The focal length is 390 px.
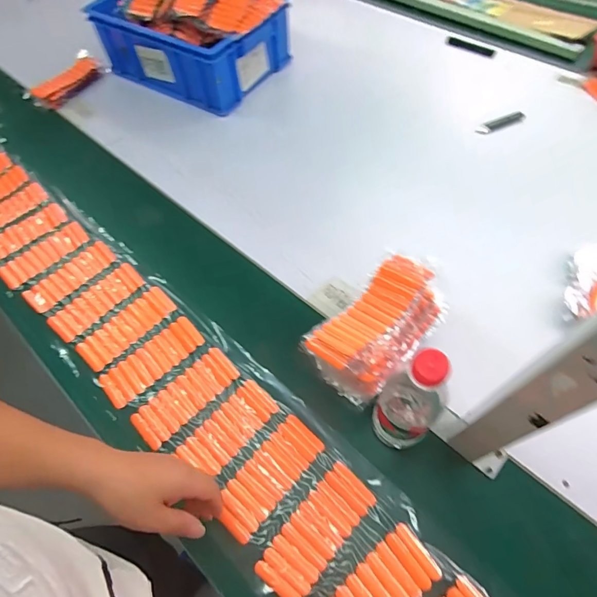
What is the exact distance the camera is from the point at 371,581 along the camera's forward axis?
0.443 metres

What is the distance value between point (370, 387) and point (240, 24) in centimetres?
78.1

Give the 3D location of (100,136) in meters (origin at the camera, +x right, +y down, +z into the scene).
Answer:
(-0.461, -0.378, 0.917)

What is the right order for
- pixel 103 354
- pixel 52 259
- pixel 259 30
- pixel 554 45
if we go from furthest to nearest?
1. pixel 554 45
2. pixel 259 30
3. pixel 52 259
4. pixel 103 354

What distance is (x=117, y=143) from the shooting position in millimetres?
930

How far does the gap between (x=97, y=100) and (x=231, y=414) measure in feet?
2.893

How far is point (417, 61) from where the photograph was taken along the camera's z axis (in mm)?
1073

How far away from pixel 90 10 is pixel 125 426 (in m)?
0.937

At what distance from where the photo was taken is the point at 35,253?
0.723 metres

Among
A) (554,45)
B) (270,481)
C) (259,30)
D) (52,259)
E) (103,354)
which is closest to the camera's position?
(270,481)

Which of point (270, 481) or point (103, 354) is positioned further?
point (103, 354)

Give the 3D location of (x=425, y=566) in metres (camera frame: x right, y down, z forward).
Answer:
(0.145, 0.305, 0.447)

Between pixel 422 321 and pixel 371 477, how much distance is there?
21.7cm

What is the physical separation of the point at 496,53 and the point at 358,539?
3.737 feet

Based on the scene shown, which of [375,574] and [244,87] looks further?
[244,87]

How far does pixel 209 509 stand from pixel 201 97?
2.881ft

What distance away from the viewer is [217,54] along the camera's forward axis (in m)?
0.827

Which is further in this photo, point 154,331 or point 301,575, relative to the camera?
point 154,331

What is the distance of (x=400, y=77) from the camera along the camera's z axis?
1.079 metres

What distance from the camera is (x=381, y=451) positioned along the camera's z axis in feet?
1.690

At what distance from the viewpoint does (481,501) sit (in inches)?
18.77

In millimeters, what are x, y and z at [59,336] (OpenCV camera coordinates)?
(-381, 60, 627)

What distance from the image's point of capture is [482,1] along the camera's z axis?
44.82 inches
